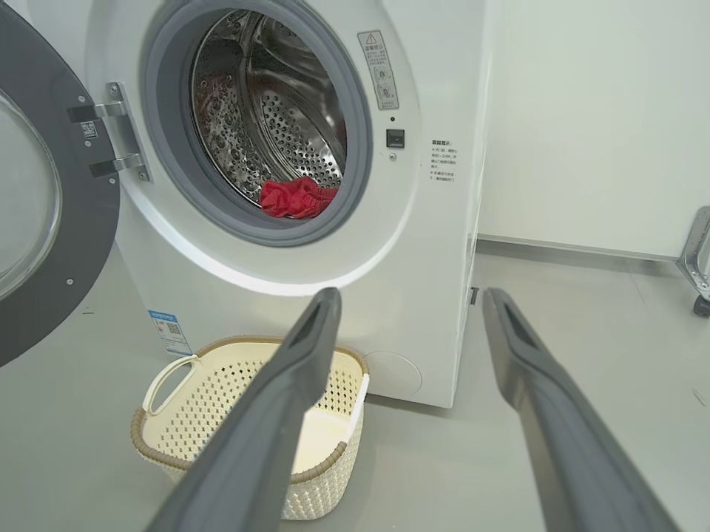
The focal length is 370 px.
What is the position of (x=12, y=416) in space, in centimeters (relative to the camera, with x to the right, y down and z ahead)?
(-60.0, 26.4, 67.6)

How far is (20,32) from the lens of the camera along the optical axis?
400 mm

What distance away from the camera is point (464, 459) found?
533 millimetres

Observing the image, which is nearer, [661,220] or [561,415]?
[561,415]

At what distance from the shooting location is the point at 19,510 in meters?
0.52

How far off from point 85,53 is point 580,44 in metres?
0.88

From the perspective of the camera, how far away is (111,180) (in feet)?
1.67

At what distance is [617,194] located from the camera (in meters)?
0.84

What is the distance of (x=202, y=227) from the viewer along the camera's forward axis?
57.7 cm

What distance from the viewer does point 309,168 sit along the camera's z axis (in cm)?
81.3

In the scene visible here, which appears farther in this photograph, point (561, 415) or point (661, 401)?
point (661, 401)

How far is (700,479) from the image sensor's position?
463 millimetres

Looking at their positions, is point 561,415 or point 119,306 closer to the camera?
point 561,415

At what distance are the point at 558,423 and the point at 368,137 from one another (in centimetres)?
39.6

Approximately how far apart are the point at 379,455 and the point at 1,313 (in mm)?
501

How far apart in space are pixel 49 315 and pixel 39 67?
11.23 inches

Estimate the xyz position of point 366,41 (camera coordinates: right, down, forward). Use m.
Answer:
(0.011, -0.227, 0.364)
